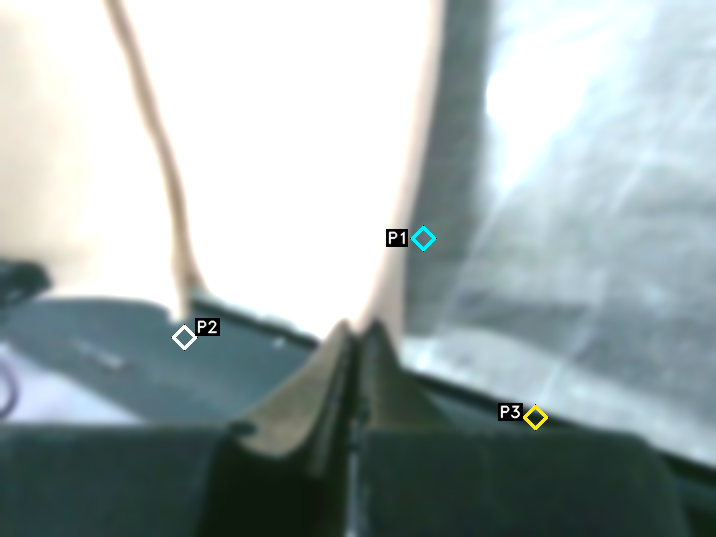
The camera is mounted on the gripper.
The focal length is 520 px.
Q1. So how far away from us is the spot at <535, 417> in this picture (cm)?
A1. Maybe 15.9 centimeters.

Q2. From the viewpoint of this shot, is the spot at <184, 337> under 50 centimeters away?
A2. yes

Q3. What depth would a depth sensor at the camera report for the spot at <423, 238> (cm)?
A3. The depth is 14.8 centimeters.

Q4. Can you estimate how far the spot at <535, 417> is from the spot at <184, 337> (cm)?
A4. roughly 17.3 centimeters

